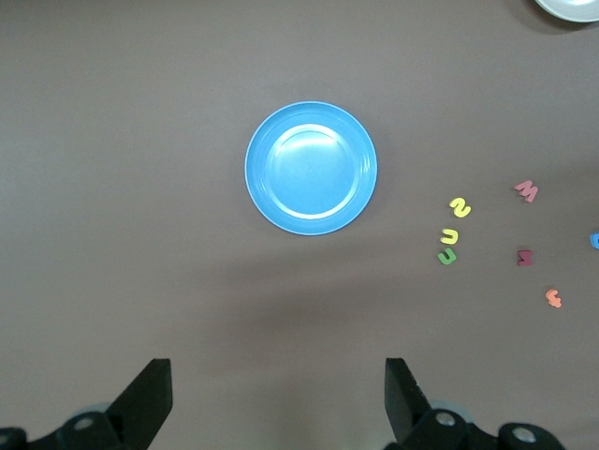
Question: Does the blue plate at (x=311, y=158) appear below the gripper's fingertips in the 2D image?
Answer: No.

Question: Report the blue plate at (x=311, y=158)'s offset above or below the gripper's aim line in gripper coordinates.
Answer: 5.3 inches up.

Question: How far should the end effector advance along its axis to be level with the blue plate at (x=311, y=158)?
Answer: 15.9 inches.

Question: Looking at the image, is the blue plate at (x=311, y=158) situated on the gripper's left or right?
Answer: Right.

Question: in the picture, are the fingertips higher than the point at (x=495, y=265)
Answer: No.

